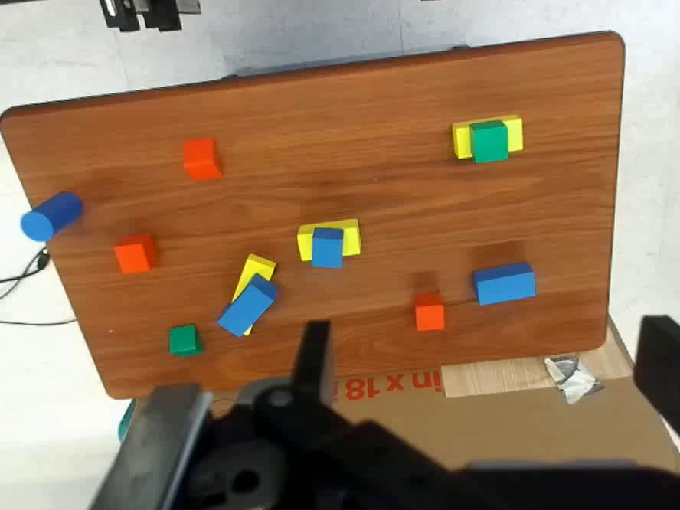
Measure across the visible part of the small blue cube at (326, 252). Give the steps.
Physical size ≈ 3.8 cm
Edges: (326, 267), (328, 228)
Size in pixels = √((328 − 326)² + (267 − 228)²) = 39 px
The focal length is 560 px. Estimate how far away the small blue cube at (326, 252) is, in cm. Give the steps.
Distance = focal length × physical size ÷ size in pixels = 560 × 3.8 ÷ 39 = 54.6 cm
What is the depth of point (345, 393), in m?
0.658
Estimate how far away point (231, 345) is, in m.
0.645
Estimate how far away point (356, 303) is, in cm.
62.1
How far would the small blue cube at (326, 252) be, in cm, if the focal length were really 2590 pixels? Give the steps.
Distance = focal length × physical size ÷ size in pixels = 2590 × 3.8 ÷ 39 = 252.4 cm
